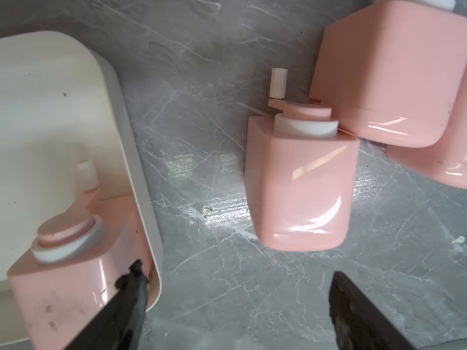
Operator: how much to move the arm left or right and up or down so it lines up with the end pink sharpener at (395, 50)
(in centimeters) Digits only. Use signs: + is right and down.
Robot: 7.4, -7.0
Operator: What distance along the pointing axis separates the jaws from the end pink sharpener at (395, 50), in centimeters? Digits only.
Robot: 6.5
